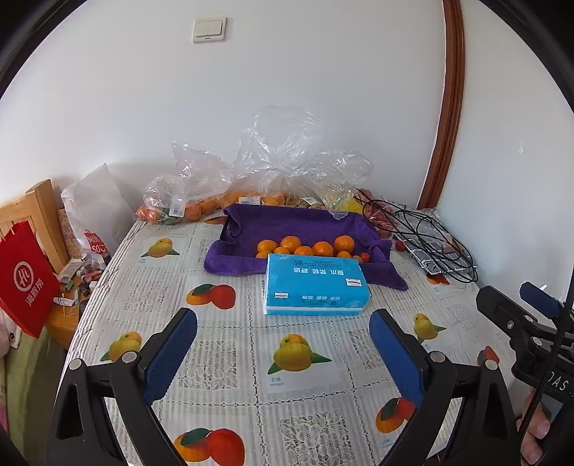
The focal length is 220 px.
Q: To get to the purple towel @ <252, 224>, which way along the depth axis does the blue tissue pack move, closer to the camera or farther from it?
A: farther
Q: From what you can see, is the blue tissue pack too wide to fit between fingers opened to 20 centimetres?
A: nope
